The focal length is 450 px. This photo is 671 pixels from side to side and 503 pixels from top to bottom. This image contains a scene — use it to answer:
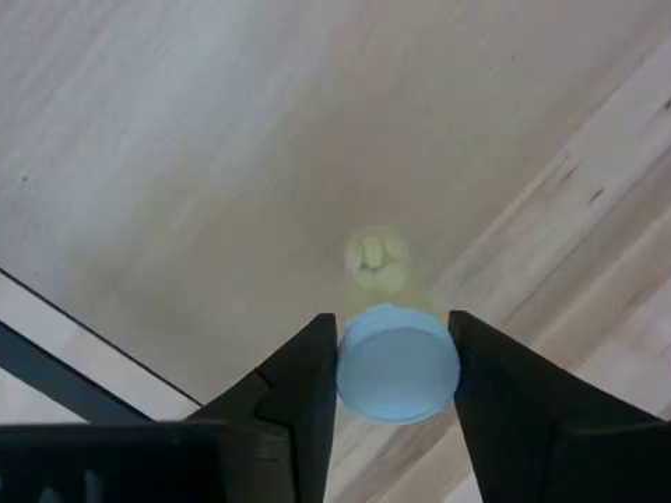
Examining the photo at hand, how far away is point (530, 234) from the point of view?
1.040ft

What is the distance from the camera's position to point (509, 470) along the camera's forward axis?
0.072 meters

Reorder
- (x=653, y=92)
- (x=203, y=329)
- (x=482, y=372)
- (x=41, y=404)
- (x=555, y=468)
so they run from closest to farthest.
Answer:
(x=555, y=468) → (x=482, y=372) → (x=203, y=329) → (x=653, y=92) → (x=41, y=404)

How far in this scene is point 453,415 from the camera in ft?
1.140

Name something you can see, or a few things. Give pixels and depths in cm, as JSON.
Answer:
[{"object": "white cap", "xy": [396, 366], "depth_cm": 9.1}]

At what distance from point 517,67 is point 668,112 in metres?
0.232

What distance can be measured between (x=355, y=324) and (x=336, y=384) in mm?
13

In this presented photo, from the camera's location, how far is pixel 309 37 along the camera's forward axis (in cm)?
14.1

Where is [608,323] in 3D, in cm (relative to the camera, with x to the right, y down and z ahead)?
(20.9, 5.5, 33.8)

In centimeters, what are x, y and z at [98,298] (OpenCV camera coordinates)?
(-8.1, 1.6, 15.6)

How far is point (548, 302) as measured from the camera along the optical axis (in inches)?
13.01

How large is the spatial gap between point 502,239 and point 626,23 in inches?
7.25

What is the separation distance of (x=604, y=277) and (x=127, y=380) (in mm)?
351

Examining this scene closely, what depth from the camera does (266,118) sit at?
0.146 m

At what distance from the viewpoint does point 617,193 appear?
1.031 ft

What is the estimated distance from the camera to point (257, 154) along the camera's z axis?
14.9 cm

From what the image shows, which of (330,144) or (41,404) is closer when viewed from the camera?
(330,144)

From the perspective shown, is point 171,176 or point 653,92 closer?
point 171,176
